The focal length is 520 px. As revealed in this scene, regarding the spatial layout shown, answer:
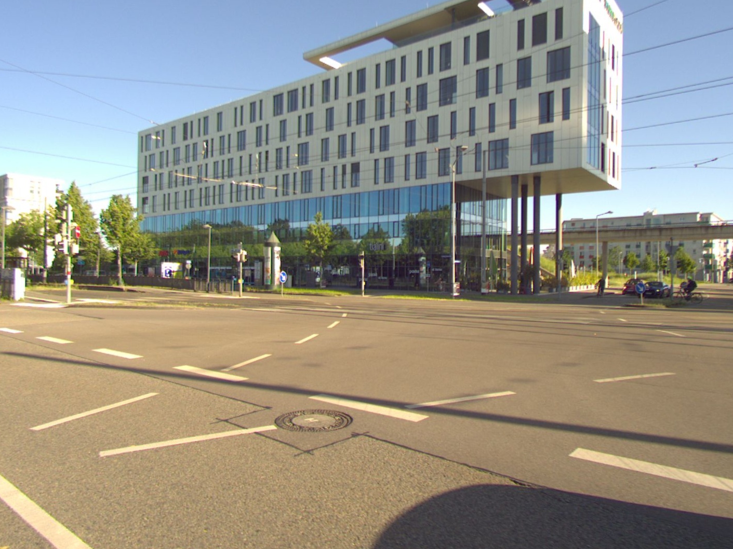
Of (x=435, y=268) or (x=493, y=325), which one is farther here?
(x=435, y=268)

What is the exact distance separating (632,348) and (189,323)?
37.6 feet

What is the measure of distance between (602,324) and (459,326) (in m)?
4.58

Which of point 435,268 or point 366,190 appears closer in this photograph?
point 435,268

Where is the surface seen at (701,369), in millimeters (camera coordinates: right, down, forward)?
(5070, 1400, 7993)

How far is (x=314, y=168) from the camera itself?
206ft

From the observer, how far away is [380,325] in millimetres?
14332

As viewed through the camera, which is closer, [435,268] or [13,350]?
[13,350]

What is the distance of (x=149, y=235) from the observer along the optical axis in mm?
64058

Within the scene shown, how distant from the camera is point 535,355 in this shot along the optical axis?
30.4 feet

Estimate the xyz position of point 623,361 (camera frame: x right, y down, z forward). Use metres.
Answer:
(4.24, 1.39, 8.67)

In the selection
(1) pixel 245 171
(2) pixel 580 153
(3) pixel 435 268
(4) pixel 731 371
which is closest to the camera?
(4) pixel 731 371

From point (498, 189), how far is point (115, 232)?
3721 centimetres

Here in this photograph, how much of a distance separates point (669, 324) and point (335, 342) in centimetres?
1077

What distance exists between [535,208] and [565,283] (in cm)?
874

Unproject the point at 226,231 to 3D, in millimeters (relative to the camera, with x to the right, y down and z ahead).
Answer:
(-20009, -5939, 73517)

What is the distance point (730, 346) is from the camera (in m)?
10.5

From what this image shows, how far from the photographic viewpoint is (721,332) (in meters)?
13.4

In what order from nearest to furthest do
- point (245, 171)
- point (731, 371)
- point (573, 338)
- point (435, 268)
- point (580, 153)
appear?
point (731, 371)
point (573, 338)
point (580, 153)
point (435, 268)
point (245, 171)

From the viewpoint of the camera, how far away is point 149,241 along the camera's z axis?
211 ft

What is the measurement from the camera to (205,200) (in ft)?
253

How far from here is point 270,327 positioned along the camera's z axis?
45.4 feet

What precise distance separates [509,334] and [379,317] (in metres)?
5.27
